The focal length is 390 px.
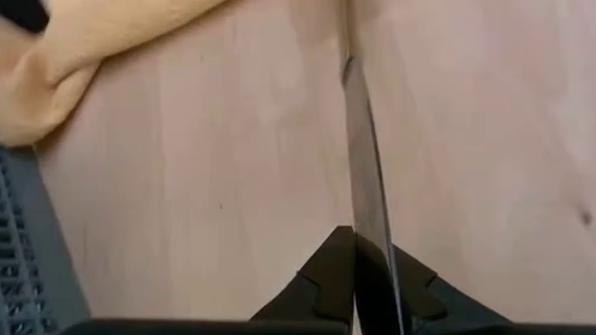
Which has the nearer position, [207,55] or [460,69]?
[460,69]

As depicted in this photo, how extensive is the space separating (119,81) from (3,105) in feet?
0.26

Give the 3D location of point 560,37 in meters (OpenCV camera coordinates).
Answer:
(0.105, -0.052, 0.153)

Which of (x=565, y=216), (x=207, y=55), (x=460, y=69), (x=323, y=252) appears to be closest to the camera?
(x=323, y=252)

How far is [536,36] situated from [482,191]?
68 millimetres

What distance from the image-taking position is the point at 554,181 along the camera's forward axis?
0.464 feet

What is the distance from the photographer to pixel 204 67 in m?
0.23

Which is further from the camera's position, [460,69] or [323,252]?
[460,69]

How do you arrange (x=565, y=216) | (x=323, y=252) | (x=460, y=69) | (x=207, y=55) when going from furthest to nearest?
1. (x=207, y=55)
2. (x=460, y=69)
3. (x=565, y=216)
4. (x=323, y=252)

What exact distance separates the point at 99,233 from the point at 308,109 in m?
0.15

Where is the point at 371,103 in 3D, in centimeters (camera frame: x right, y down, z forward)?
(3.4, -2.9, 18.1)

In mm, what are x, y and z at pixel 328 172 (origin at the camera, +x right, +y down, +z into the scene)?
(14, 2, 182)

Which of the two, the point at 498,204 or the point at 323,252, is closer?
the point at 323,252

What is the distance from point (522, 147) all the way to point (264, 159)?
4.54 inches

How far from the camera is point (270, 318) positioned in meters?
0.06

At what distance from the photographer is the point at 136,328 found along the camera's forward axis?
35 millimetres

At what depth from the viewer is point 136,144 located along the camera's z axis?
0.24 meters

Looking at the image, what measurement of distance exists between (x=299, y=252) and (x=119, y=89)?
17.2cm

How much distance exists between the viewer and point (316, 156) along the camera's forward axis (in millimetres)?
187

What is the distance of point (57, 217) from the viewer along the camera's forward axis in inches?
10.11

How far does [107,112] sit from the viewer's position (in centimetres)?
26.2

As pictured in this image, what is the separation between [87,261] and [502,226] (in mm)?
227

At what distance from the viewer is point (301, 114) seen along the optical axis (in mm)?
196
